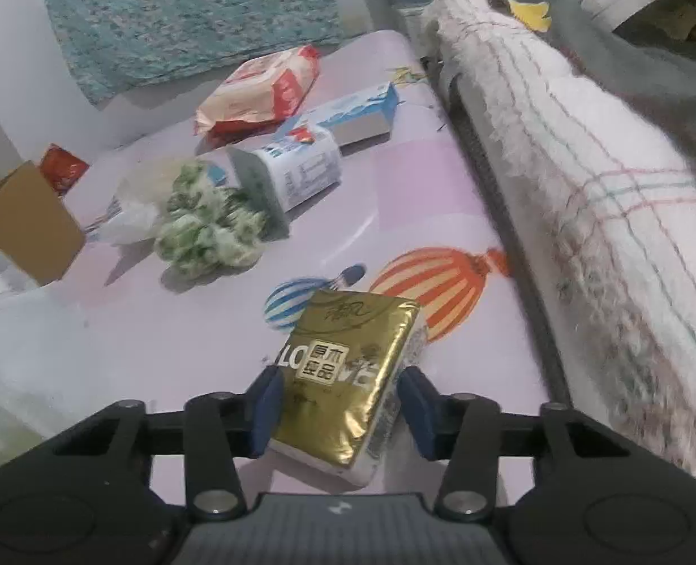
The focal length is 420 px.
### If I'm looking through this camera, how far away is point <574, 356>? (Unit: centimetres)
15

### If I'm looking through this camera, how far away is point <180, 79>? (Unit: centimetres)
157

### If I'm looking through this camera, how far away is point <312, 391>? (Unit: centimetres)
14

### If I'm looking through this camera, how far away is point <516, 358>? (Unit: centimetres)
18

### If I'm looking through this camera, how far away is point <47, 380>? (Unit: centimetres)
17

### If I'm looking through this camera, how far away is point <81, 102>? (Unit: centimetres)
153

